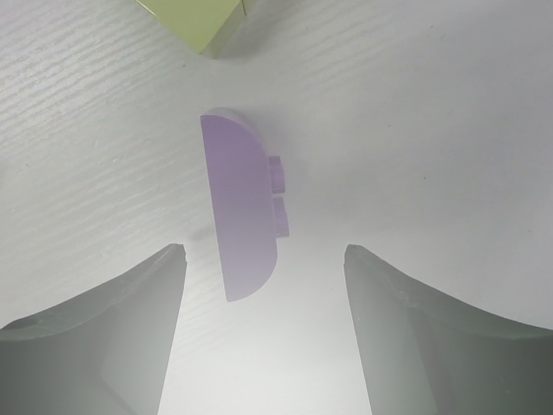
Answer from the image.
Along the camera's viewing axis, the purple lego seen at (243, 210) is 4.9 in out.
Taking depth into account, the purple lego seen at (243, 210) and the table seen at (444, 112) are 3.4 in apart.
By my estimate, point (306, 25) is 5.3 in from the camera.
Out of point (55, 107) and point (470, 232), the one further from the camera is point (470, 232).
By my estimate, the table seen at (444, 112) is 5.8 in from the camera.
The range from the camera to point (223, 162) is 4.6 in.
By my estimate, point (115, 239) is 6.2 in from the camera.
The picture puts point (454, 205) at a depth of 6.3 in.
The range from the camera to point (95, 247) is 6.2 in.
